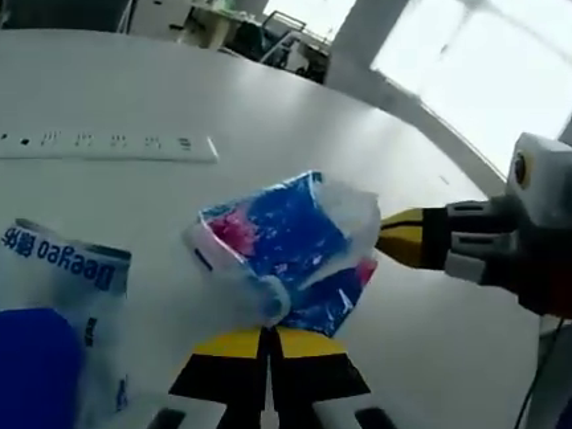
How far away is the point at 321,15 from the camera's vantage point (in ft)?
9.73

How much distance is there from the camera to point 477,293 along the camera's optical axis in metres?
0.39

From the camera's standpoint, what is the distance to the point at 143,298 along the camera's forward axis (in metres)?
0.17

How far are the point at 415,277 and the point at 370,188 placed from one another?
6.99 inches

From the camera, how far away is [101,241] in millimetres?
179

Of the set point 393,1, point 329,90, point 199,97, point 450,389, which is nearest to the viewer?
point 450,389

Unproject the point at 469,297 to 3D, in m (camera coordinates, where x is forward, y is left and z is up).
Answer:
(0.366, -0.291, -0.137)

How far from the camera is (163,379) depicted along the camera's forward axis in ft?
0.45

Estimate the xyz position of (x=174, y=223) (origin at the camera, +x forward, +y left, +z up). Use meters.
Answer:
(0.228, 0.095, -0.008)

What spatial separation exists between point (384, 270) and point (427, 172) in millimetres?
548

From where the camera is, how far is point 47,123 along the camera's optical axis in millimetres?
219

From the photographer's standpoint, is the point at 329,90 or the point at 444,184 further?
the point at 329,90

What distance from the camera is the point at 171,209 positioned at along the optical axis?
0.777 ft

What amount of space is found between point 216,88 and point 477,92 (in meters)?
2.19

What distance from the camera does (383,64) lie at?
2.41 m

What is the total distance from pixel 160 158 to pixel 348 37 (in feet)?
10.36

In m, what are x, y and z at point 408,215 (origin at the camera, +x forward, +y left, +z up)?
(0.222, -0.103, -0.002)

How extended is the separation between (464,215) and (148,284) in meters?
0.26

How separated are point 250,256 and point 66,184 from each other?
19.1cm

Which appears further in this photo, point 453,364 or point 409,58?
point 409,58

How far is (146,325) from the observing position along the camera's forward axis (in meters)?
0.16

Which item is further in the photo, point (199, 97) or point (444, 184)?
point (444, 184)

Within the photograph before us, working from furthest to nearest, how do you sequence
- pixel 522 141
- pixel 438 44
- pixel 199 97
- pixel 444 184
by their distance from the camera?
pixel 438 44
pixel 444 184
pixel 199 97
pixel 522 141
